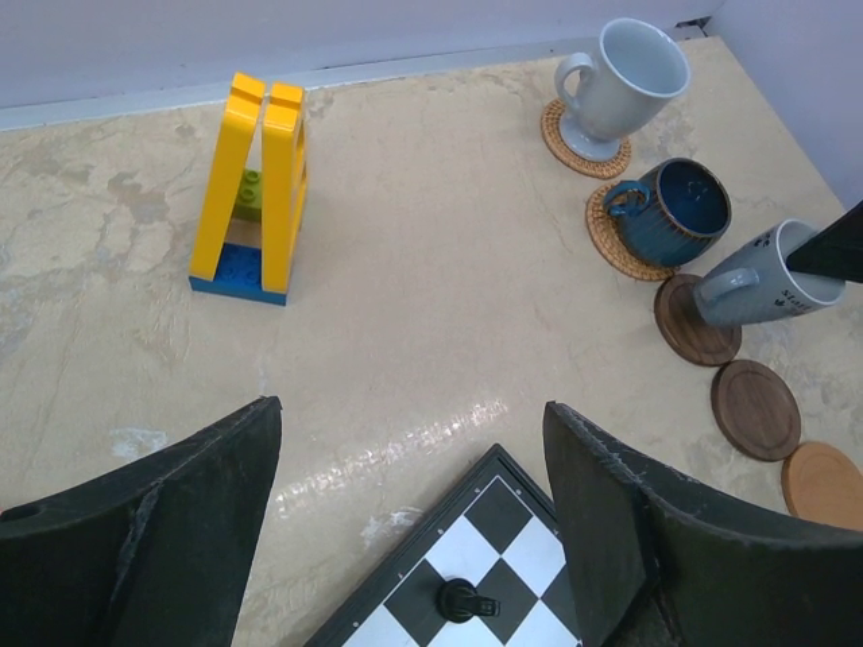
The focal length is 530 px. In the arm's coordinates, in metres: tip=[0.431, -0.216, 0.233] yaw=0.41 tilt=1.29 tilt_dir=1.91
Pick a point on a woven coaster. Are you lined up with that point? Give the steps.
Woven coaster: at (610, 169)
Going straight down, the gripper lands at: (340, 503)
Gap right in the image: about 0.235 m
Gap up in the image: about 0.319 m
Image right, in the arm's axes = (cos(yaw), sin(yaw)) = (cos(0.41), sin(0.41)) = (0.917, 0.399)
Image up, in the arm's axes = (-sin(yaw), cos(yaw)) = (-0.399, 0.917)
Move = gap right * image right + gap up * image up = 0.235 * (0.917, 0.399) + 0.319 * (-0.399, 0.917) = (0.088, 0.386) m
Goal = tip + move = (0.431, -0.216) + (0.088, 0.386) = (0.519, 0.170) m
Distance to move = sqrt(0.088^2 + 0.386^2) = 0.396 m
Lined up (within 0.02 m)? 0.396 >= 0.02, so no
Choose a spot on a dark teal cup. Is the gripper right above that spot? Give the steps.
Dark teal cup: at (649, 205)
Going straight down, the gripper lands at: (340, 503)
Gap right in the image: about 0.227 m
Gap up in the image: about 0.233 m
Image right, in the arm's axes = (cos(yaw), sin(yaw)) = (cos(0.41), sin(0.41)) = (0.917, 0.399)
Image up, in the arm's axes = (-sin(yaw), cos(yaw)) = (-0.399, 0.917)
Move = gap right * image right + gap up * image up = 0.227 * (0.917, 0.399) + 0.233 * (-0.399, 0.917) = (0.115, 0.304) m
Goal = tip + move = (0.431, -0.216) + (0.115, 0.304) = (0.546, 0.088) m
Distance to move = sqrt(0.115^2 + 0.304^2) = 0.325 m
Lined up (within 0.02 m)? 0.325 >= 0.02, so no
